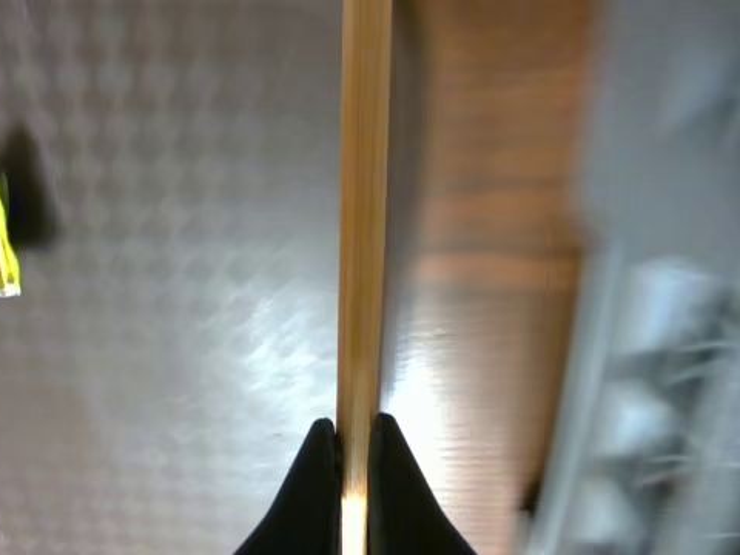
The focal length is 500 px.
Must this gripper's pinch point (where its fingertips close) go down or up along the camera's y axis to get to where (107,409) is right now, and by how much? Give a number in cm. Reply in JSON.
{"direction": "down", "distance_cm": 3.2}

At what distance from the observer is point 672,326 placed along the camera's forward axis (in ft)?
0.686

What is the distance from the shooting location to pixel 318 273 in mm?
213

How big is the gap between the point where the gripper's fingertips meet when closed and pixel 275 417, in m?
0.156

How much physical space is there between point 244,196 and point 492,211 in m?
0.101

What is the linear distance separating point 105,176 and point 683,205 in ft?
0.746

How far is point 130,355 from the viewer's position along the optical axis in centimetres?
23.2

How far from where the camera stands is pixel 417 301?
0.716 ft

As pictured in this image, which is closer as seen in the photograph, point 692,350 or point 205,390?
point 692,350

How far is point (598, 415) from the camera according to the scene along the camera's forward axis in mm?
229

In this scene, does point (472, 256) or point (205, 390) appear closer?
point (472, 256)

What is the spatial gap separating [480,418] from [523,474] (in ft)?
0.128

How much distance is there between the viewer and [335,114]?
188 mm

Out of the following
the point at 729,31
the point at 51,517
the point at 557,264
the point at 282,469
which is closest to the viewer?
the point at 729,31

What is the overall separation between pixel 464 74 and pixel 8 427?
0.923 feet

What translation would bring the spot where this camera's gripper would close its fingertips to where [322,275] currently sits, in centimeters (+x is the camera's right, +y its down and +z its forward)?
(-1.5, -3.5, 11.8)

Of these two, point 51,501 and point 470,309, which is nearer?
point 470,309

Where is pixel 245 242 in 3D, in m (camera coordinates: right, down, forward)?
(-0.053, -0.015, 0.209)

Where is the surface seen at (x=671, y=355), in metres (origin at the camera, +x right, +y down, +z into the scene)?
(0.124, 0.032, 0.213)

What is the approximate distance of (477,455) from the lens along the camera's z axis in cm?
24.7

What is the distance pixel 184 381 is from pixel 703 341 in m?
0.228

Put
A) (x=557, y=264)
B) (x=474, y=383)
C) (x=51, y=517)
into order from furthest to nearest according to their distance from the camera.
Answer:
(x=51, y=517), (x=474, y=383), (x=557, y=264)

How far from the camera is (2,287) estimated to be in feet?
0.654

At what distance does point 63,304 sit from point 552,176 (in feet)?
0.724

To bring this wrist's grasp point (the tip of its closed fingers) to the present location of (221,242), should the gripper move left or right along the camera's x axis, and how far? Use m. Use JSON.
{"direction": "left", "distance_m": 0.058}

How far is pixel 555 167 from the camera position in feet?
0.644

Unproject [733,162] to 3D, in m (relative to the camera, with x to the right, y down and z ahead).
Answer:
(0.129, -0.041, 0.184)
